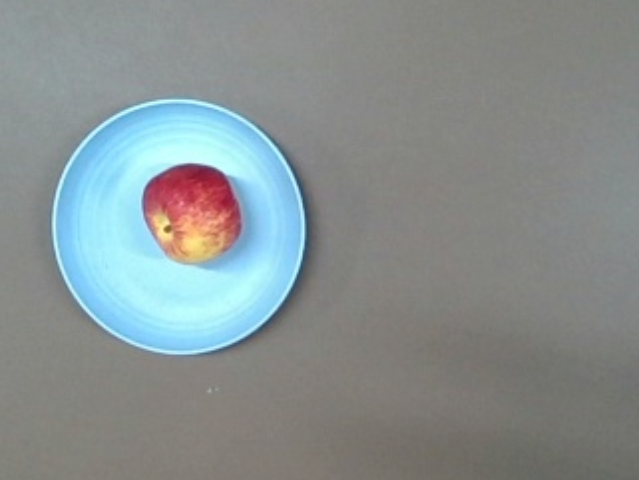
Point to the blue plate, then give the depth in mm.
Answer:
(114, 279), 621 mm

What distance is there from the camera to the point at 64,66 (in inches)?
24.63

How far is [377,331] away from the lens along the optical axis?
63.2cm

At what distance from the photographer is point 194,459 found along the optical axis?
639 mm

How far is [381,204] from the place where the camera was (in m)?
0.628

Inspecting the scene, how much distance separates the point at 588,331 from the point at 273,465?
0.283m

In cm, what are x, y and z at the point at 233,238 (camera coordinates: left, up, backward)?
(6.4, 0.1, -57.7)

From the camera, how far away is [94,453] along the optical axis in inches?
25.18

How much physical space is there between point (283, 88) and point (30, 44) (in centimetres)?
20.5

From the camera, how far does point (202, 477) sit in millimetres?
639

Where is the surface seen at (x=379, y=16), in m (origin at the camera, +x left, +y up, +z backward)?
(-0.047, 0.173, -0.622)

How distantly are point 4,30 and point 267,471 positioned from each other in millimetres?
417

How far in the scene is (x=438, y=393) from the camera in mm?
634

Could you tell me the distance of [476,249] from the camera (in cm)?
62.9

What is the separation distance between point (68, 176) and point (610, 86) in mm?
432
